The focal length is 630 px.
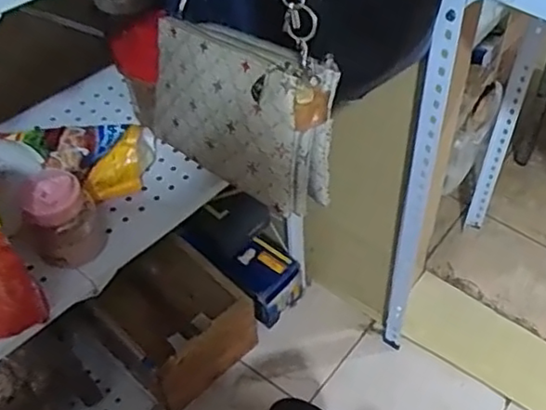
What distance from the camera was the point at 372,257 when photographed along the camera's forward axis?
134.1cm

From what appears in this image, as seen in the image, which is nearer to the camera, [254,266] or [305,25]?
[305,25]

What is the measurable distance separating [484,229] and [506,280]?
0.431 ft

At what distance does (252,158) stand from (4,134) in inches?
20.68

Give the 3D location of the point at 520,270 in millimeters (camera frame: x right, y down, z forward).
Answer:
(548, 145, 1328)

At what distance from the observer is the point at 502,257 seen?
1349 millimetres

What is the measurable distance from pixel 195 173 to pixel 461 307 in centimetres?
63.6

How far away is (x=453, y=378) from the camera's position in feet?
3.847

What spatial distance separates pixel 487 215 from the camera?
138.1 centimetres

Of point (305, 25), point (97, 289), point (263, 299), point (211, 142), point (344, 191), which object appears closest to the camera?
point (305, 25)

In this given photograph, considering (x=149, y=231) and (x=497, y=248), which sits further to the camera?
(x=497, y=248)

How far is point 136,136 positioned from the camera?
0.855m

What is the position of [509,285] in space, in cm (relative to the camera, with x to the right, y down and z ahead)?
(51.4, 17.6, 130.8)

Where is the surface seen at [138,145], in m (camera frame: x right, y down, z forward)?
(-0.171, -0.077, 0.859)

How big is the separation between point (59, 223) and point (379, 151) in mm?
661

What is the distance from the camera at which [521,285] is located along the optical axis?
130.6 centimetres

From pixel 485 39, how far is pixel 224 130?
0.807 metres

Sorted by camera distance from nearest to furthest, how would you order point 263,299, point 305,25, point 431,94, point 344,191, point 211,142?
1. point 305,25
2. point 211,142
3. point 431,94
4. point 263,299
5. point 344,191

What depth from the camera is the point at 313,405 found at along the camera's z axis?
3.723 feet

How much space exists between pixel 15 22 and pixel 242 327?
54.0cm

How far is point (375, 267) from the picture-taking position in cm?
135.0

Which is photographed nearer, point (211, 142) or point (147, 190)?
point (211, 142)

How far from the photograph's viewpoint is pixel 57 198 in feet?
2.429
